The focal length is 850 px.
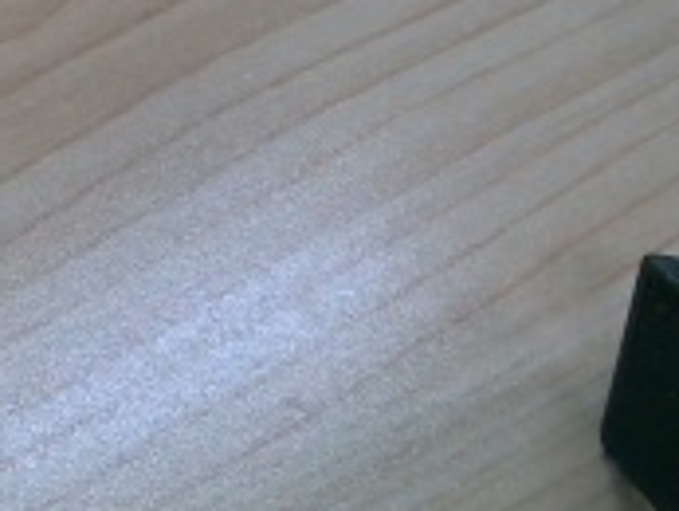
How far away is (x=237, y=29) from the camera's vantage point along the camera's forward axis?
0.123 m

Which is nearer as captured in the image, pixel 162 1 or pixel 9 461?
pixel 9 461

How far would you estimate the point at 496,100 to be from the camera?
12.6 centimetres

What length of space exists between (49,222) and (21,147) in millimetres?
12

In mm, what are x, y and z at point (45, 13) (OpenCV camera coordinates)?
(-42, -35, 118)

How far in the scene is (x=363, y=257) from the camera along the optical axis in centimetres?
11.1

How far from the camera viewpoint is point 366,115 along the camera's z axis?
0.395 ft

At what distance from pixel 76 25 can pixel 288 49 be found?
30mm

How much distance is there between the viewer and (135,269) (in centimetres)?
10.3

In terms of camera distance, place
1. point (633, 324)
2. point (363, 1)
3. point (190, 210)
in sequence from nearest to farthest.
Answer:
point (633, 324) → point (190, 210) → point (363, 1)

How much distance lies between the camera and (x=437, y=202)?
117 millimetres

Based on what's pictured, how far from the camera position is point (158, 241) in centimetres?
10.6

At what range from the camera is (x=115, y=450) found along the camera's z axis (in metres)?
0.093

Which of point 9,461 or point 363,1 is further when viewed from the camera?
point 363,1

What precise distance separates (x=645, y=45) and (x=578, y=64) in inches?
0.43

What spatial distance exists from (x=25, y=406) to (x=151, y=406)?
15 millimetres

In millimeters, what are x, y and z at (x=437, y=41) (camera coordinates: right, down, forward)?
(13, -30, 129)

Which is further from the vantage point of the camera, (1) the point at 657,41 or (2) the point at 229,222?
(1) the point at 657,41

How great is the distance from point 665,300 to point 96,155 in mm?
68

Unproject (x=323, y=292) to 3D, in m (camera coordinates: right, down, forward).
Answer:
(-0.002, 0.005, 0.107)

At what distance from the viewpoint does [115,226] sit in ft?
0.346

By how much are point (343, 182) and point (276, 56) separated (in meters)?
0.022

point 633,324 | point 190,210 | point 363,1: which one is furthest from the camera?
point 363,1
